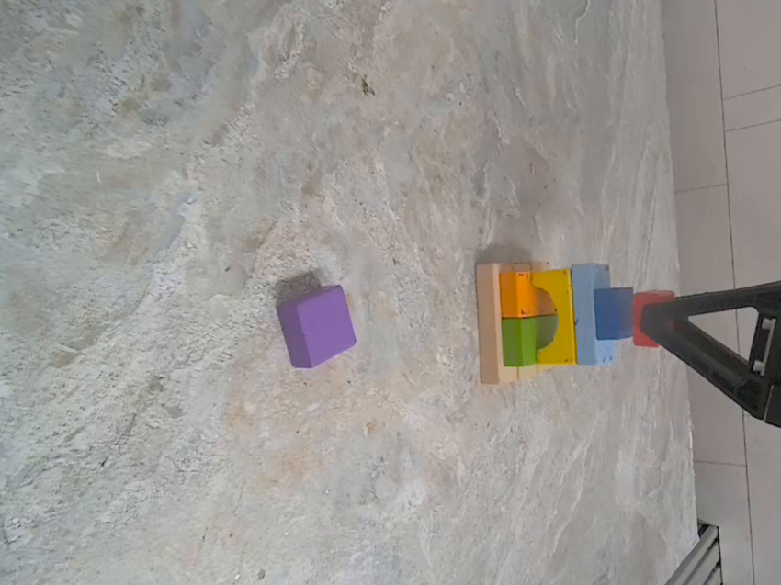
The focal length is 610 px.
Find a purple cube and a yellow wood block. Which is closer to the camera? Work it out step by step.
Purple cube: pixel (315, 317), depth ≈ 28.8 cm
Yellow wood block: pixel (554, 282), depth ≈ 40.5 cm
Depths: 28.8 < 40.5
Closer to the camera: purple cube
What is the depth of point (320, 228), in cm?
31.1
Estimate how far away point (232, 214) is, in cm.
27.3
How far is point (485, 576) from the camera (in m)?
0.411
